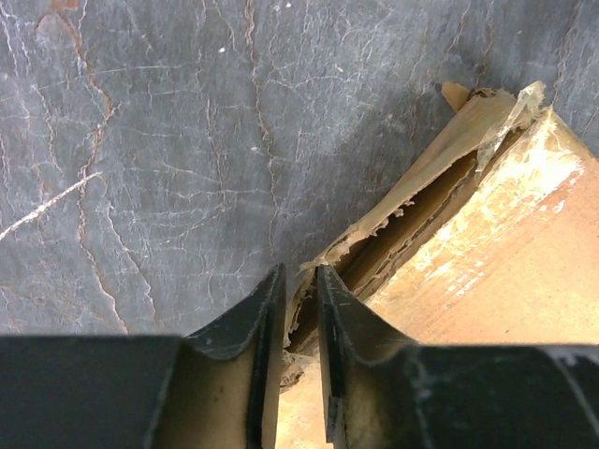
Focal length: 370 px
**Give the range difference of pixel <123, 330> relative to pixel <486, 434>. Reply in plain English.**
It's 174 millimetres farther away.

